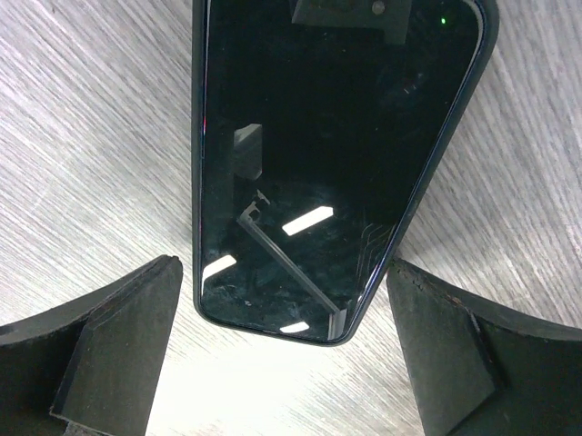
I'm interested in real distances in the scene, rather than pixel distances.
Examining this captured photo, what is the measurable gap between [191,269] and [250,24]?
0.367 ft

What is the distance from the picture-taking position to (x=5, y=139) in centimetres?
13.3

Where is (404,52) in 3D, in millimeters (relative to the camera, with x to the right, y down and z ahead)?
(29, -43, 90)

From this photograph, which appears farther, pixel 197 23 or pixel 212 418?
pixel 212 418

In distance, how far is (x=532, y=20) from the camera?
9.4 cm

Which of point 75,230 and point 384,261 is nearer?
point 384,261

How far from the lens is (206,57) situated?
9.7 centimetres

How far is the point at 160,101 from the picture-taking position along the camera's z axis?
11.8 centimetres

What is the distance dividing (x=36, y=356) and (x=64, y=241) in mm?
118

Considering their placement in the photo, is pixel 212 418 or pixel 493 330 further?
pixel 212 418

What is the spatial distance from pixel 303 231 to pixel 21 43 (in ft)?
0.35

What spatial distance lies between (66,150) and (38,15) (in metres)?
0.05

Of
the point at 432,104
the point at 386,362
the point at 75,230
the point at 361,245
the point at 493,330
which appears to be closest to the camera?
the point at 493,330

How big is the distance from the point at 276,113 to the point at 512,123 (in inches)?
2.91

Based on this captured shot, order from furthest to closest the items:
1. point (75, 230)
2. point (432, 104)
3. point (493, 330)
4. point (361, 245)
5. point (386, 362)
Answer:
1. point (386, 362)
2. point (75, 230)
3. point (361, 245)
4. point (432, 104)
5. point (493, 330)

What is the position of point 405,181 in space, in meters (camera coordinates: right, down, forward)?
(0.035, -0.012, 0.111)

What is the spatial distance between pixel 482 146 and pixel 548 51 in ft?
0.10

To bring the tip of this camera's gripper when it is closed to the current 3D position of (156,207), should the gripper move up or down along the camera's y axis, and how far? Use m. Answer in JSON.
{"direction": "up", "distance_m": 0.023}

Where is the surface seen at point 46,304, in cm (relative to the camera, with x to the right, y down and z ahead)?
(-13.7, 4.7, 19.7)

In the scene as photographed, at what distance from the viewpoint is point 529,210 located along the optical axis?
0.13m

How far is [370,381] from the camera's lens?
21.4 centimetres

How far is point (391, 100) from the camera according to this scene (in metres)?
0.10

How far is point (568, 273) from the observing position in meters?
0.15

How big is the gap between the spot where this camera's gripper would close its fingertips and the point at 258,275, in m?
0.01

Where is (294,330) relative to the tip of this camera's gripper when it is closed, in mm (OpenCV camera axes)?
(4, 32, 15)

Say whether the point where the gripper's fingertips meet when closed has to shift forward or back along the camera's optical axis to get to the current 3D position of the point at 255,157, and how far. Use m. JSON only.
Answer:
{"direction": "back", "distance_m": 0.038}

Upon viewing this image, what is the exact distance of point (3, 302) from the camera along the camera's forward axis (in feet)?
0.66
